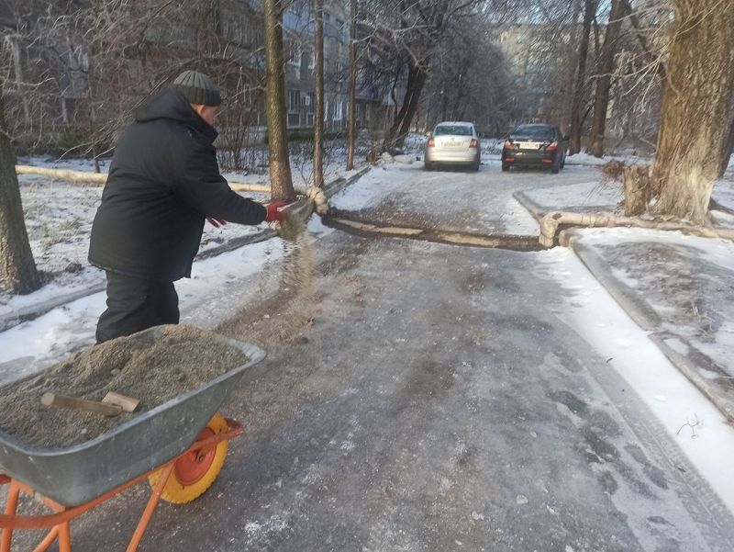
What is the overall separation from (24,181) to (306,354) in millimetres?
11576

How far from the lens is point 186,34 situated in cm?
1327

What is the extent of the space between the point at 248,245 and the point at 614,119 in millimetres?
16468

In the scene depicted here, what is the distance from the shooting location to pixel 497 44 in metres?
43.4

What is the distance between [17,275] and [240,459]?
3519 millimetres

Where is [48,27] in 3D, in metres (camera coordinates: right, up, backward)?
(-6.91, 5.39, -11.47)

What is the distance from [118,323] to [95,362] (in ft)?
2.12

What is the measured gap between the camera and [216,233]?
7.99m

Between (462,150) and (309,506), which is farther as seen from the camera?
(462,150)

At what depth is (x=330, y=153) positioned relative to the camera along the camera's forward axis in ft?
70.7

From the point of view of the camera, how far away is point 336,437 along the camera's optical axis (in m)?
3.41

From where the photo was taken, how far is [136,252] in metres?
2.98

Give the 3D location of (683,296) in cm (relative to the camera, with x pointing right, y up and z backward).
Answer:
(327, -21, -546)

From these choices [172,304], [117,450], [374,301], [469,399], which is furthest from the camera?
[374,301]

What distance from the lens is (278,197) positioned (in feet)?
33.1

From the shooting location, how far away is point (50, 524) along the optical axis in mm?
1955

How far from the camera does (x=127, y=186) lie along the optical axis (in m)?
2.95

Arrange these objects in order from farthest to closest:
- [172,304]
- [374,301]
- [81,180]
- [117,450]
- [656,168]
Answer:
[81,180] → [656,168] → [374,301] → [172,304] → [117,450]

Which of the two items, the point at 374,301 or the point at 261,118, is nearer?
the point at 374,301

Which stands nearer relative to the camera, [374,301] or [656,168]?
[374,301]

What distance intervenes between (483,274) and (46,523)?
585cm

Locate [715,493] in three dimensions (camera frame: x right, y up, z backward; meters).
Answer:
(1.93, -1.21, -2.94)

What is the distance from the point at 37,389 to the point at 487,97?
152 feet
